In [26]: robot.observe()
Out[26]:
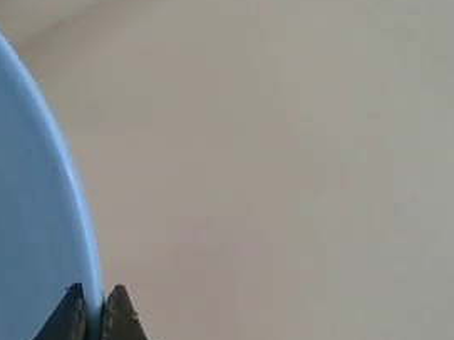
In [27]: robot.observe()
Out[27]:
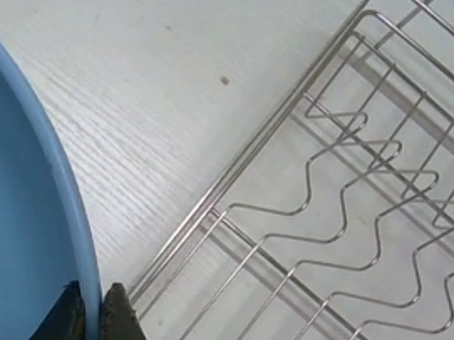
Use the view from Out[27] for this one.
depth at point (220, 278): 18.0 inches.
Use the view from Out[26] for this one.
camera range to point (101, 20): 23.6 inches.
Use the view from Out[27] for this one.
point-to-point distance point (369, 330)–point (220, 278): 4.5 inches.
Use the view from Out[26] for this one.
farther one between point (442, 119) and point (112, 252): Point (112, 252).
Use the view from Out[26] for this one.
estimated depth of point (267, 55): 21.0 inches.
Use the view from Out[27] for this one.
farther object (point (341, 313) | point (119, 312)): Point (341, 313).
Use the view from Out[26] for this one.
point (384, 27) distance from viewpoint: 19.7 inches.
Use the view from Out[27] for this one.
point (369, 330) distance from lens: 18.8 inches.
